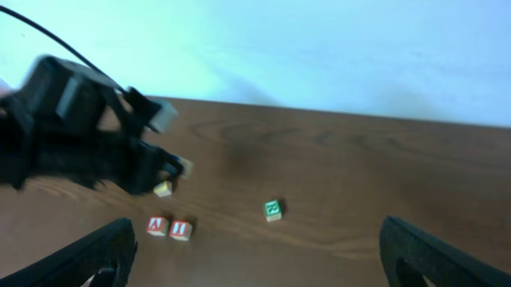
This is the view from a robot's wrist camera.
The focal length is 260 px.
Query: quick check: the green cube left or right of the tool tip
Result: I'd say right.
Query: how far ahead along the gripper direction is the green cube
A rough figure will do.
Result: Roughly 35 centimetres ahead of the tips.
